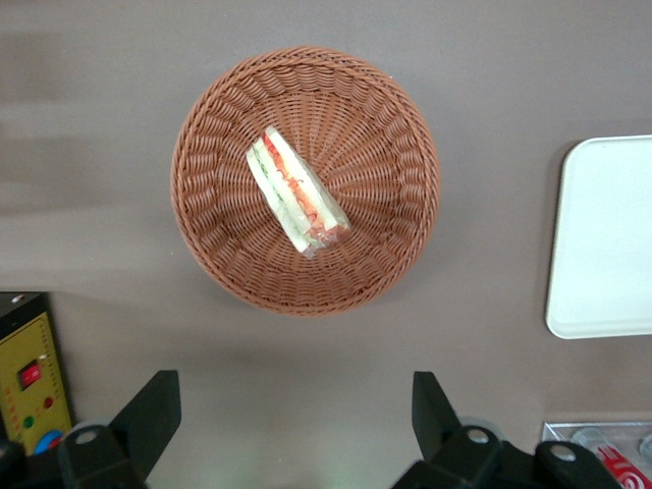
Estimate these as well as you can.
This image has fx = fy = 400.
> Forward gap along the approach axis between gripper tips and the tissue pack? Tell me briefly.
I don't see a tissue pack.
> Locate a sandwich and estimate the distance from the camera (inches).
(296, 192), 15.2 inches
